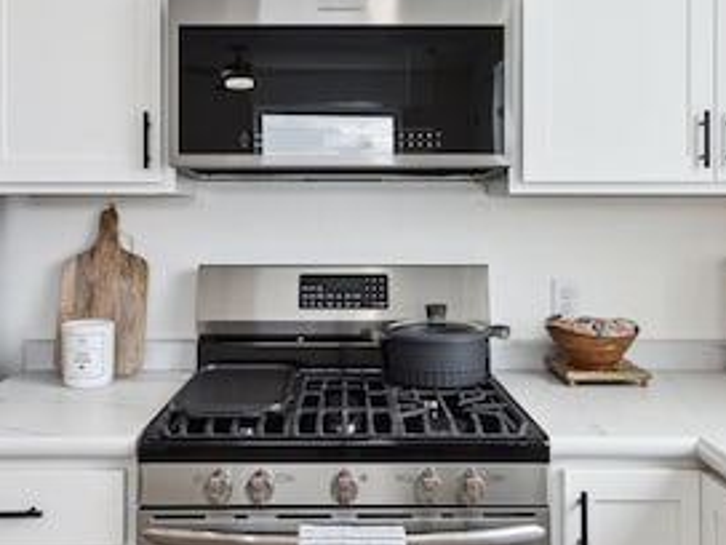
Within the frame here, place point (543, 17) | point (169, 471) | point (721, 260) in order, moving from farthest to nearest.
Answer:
point (721, 260) → point (543, 17) → point (169, 471)

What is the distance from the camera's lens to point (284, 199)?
2.17 m

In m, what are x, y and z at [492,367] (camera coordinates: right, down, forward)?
(0.35, 0.25, 2.21)

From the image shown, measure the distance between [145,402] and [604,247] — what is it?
4.22ft

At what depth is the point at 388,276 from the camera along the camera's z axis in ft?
7.08

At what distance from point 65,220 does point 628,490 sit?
1.56 metres

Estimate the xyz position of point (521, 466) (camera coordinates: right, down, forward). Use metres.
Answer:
(0.30, 0.37, 1.57)

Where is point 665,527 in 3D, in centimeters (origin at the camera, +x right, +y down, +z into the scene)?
(59, 49, 160)

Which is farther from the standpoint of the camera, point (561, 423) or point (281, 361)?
point (281, 361)

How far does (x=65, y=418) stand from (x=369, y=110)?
0.95 metres

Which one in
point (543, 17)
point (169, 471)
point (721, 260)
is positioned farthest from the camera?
point (721, 260)

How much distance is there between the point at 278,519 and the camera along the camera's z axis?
155 cm

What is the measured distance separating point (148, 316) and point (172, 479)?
0.71 metres

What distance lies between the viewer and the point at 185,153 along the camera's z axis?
179 cm

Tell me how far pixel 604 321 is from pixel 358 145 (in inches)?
31.8

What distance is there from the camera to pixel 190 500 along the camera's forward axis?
1549 millimetres

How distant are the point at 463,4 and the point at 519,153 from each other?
374 millimetres

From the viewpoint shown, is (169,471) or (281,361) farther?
(281,361)

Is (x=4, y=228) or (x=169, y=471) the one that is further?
(x=4, y=228)

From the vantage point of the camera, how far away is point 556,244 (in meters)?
2.21

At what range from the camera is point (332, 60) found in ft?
5.82

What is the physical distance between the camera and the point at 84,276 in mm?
2126

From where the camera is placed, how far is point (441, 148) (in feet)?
5.96
